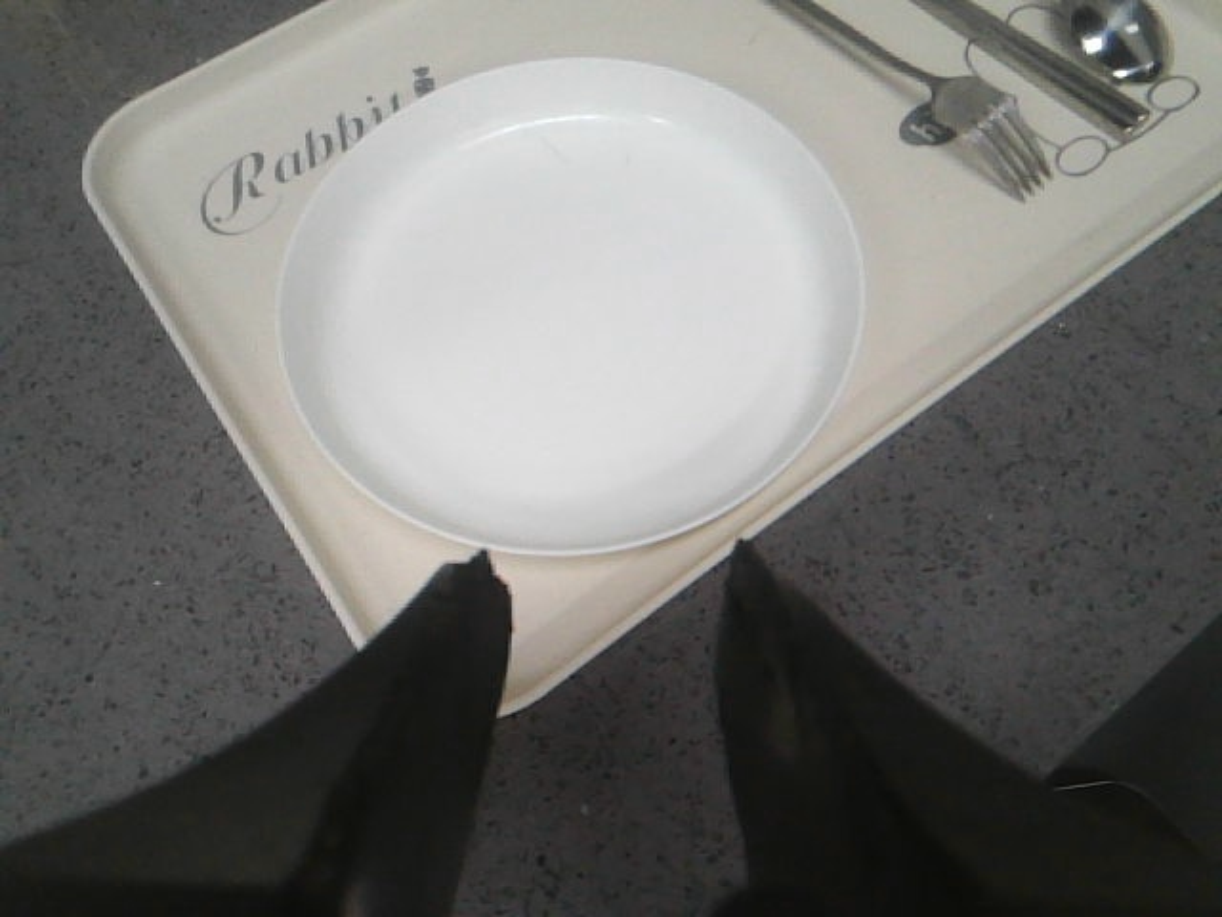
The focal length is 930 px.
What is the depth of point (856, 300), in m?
0.293
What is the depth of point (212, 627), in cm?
27.5
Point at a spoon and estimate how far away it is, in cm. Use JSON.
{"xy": [1117, 37], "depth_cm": 35.2}
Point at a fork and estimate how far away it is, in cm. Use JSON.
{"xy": [965, 104], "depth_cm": 32.9}
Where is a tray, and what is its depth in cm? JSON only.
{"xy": [205, 170], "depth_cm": 34.9}
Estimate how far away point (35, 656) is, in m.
0.274
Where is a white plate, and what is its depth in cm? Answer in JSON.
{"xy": [569, 295], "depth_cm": 31.5}
